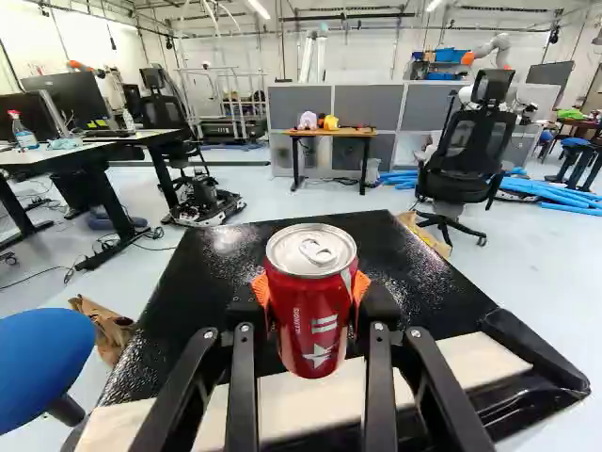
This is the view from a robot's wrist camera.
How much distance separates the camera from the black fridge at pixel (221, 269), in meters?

0.359

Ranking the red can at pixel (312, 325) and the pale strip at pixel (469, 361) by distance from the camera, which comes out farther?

pale strip

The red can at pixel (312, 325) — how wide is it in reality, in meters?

0.050

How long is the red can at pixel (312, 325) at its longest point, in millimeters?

114

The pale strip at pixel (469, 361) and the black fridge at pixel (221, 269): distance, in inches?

13.5

